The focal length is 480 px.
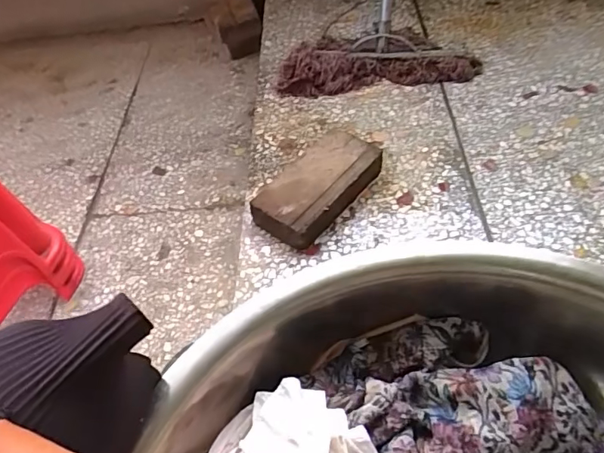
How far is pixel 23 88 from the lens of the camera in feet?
4.076

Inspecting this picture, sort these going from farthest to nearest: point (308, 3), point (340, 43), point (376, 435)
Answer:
1. point (308, 3)
2. point (340, 43)
3. point (376, 435)

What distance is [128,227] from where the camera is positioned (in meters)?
0.918

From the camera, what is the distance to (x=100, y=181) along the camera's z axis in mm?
999

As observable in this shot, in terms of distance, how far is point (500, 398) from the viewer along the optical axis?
0.483 meters

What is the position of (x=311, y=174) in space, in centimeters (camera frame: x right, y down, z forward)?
(1.4, -8.3, 76.3)

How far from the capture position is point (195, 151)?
1042 mm

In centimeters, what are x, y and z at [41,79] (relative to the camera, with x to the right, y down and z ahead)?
(-69.3, -39.1, 125.9)

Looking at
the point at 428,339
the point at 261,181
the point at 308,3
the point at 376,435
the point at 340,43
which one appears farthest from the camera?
the point at 308,3

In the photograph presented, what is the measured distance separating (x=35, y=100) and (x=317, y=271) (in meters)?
1.067

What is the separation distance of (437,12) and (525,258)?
84.9 centimetres

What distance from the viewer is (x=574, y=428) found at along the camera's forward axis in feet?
1.572

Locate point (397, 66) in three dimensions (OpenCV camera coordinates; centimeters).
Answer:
(19.5, -32.8, 98.5)

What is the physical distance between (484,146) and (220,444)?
2.133ft

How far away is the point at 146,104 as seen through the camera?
1.163 meters

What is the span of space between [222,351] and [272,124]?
1.819 feet

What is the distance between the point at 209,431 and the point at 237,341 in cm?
11.7

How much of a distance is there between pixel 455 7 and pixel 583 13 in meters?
0.281

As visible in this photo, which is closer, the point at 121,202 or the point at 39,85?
the point at 121,202

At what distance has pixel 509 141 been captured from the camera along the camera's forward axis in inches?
33.30

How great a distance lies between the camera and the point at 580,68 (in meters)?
0.972
